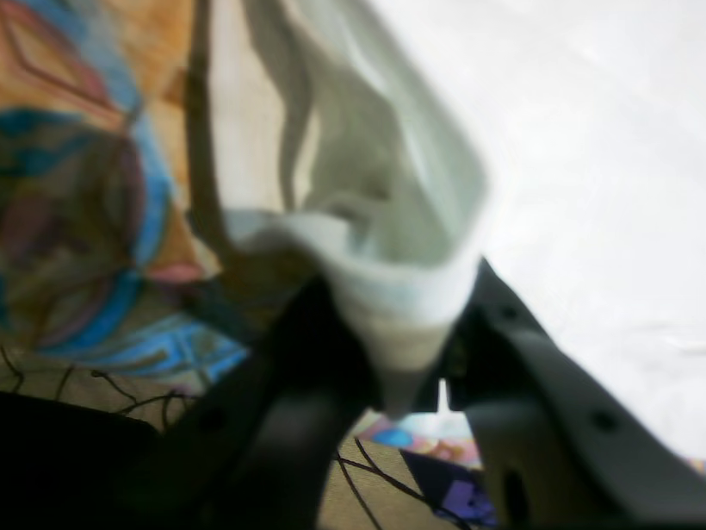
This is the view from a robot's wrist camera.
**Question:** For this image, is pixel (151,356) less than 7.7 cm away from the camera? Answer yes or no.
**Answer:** No

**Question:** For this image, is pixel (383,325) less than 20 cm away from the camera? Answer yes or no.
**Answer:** Yes

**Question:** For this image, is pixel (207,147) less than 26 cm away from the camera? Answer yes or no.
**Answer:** Yes

